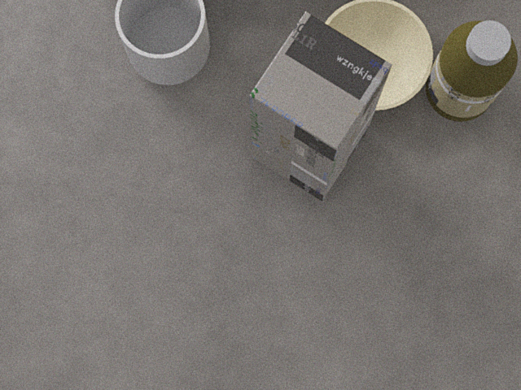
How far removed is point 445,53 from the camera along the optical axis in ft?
2.78

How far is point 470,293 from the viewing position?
0.91 m

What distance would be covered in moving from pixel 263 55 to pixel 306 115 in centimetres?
22.4

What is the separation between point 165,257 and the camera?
36.03 inches

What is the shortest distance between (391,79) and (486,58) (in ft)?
0.45

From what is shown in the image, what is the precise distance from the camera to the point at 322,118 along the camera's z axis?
0.73 meters

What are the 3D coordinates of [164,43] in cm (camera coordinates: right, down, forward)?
(-8.1, -12.7, 94.2)

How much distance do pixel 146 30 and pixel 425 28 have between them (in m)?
0.23

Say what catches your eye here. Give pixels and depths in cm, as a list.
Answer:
- bottle [471, 70]: 83.0 cm

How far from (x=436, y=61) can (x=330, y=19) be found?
3.84 inches

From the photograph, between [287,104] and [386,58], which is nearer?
[287,104]

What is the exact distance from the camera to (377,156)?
929 millimetres

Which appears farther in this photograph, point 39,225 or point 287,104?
point 39,225

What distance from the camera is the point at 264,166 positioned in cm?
92.8

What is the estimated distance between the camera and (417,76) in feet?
3.02

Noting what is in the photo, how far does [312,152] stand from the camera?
77.6 cm

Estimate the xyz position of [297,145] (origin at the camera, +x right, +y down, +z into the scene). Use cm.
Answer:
(2.6, -3.4, 78.5)
